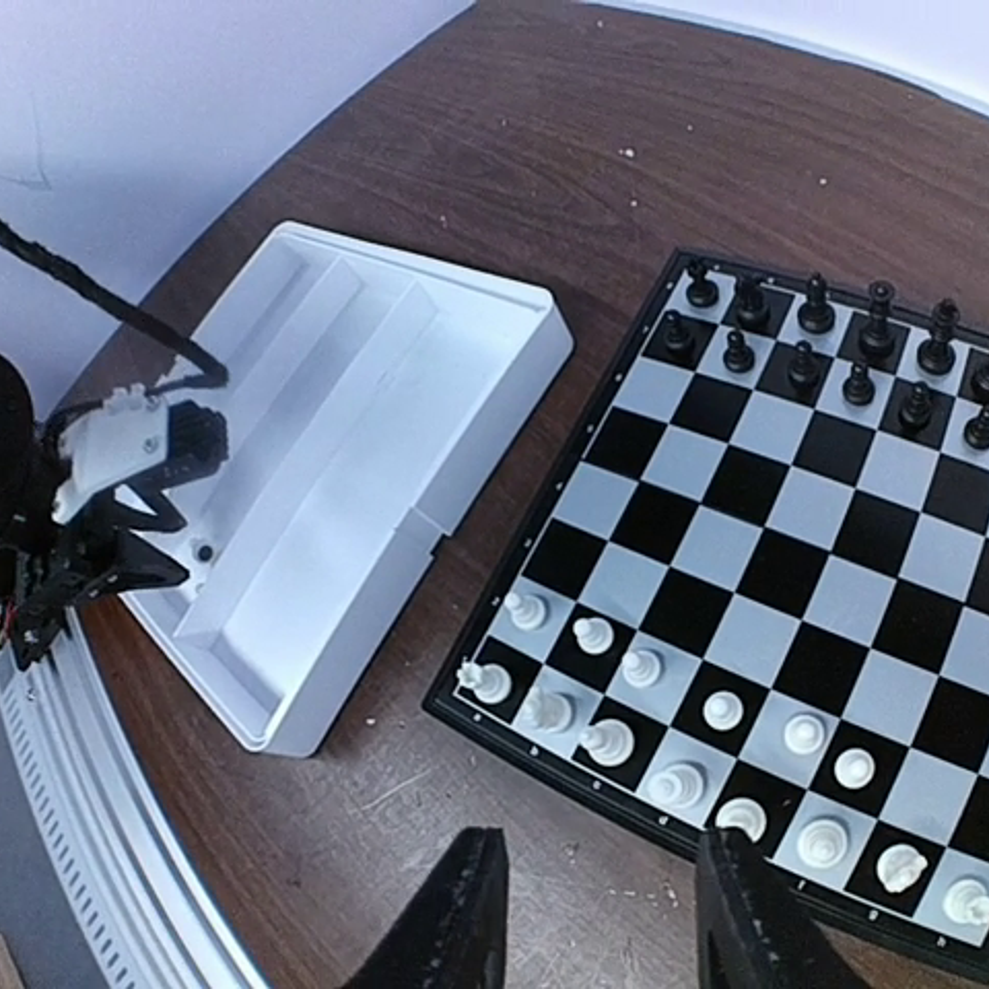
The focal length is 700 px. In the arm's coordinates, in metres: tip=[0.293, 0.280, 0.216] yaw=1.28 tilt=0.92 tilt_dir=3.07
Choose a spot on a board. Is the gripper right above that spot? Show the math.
Board: pixel (837, 565)
Going straight down, the gripper lands at: (730, 832)
Error right in the picture ≈ 0.056 m
Error up in the picture ≈ 0.107 m
Picture right, in the arm's axes = (cos(yaw), sin(yaw)) = (cos(1.28), sin(1.28)) = (0.287, 0.958)
Picture up, in the arm's axes = (-sin(yaw), cos(yaw)) = (-0.958, 0.287)
Move = error right × picture right + error up × picture up = 0.056 × (0.287, 0.958) + 0.107 × (-0.958, 0.287) = (-0.086, 0.084) m
New position = tip + move = (0.293, 0.280) + (-0.086, 0.084) = (0.207, 0.364) m
Distance to move = √((-0.086)² + 0.084²) = 0.120 m
Lined up (within 0.02 m)? 0.120 ≥ 0.02, so no
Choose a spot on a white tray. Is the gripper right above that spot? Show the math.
White tray: pixel (388, 369)
Going straight down, the gripper lands at: (730, 832)
Error right in the picture ≈ -0.182 m
Error up in the picture ≈ 0.264 m
Picture right, in the arm's axes = (cos(yaw), sin(yaw)) = (cos(1.28), sin(1.28)) = (0.287, 0.958)
Picture up, in the arm's axes = (-sin(yaw), cos(yaw)) = (-0.958, 0.287)
Move = error right × picture right + error up × picture up = -0.182 × (0.287, 0.958) + 0.264 × (-0.958, 0.287) = (-0.305, -0.099) m
New position = tip + move = (0.293, 0.280) + (-0.305, -0.099) = (-0.012, 0.181) m
Distance to move = √((-0.305)² + (-0.099)²) = 0.321 m
Lined up (within 0.02 m)? 0.321 ≥ 0.02, so no
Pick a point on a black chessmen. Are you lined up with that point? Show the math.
Black chessmen: pixel (814, 314)
Going straight down, the gripper lands at: (730, 832)
Error right in the picture ≈ 0.067 m
Error up in the picture ≈ 0.233 m
Picture right, in the arm's axes = (cos(yaw), sin(yaw)) = (cos(1.28), sin(1.28)) = (0.287, 0.958)
Picture up, in the arm's axes = (-sin(yaw), cos(yaw)) = (-0.958, 0.287)
Move = error right × picture right + error up × picture up = 0.067 × (0.287, 0.958) + 0.233 × (-0.958, 0.287) = (-0.204, 0.131) m
New position = tip + move = (0.293, 0.280) + (-0.204, 0.131) = (0.089, 0.411) m
Distance to move = √((-0.204)² + 0.131²) = 0.242 m
Lined up (within 0.02 m)? 0.242 ≥ 0.02, so no
